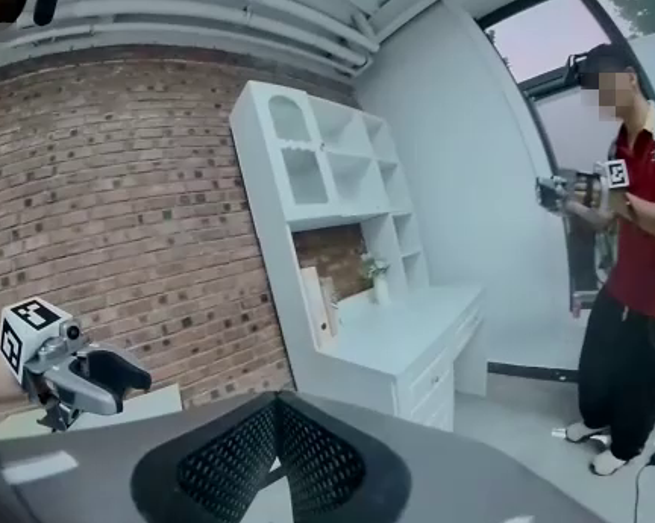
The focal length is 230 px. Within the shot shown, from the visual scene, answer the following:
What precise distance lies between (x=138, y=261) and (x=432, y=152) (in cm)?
188.2

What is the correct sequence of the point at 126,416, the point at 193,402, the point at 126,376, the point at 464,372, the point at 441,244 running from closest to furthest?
the point at 126,376
the point at 126,416
the point at 193,402
the point at 464,372
the point at 441,244

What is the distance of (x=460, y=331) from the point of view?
2.976 ft

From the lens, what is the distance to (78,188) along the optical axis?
1.868 feet

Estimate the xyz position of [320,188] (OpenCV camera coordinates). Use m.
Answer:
(-0.024, -0.313, 0.977)

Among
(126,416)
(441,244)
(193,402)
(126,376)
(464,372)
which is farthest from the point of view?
(441,244)

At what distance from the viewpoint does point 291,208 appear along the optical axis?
0.844m

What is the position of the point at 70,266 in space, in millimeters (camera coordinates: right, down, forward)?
(-944, -7, 531)

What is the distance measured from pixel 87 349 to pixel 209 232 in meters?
0.816

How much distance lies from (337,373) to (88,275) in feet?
3.331

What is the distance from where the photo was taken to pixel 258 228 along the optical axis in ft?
3.250

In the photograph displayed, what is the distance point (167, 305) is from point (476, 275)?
6.013ft

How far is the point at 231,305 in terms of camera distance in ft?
3.098

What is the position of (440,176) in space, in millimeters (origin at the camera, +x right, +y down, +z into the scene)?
(806, -599, 1559)

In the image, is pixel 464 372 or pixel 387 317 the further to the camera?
pixel 464 372

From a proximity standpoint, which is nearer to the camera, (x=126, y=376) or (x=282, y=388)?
(x=126, y=376)

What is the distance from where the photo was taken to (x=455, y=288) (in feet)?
4.240

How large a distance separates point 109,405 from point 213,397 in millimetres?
882

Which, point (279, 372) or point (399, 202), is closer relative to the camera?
point (279, 372)

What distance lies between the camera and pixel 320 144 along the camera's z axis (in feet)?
3.241

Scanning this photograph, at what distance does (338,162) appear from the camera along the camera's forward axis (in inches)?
45.49

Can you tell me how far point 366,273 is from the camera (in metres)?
1.227

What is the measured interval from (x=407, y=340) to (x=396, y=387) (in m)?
0.218
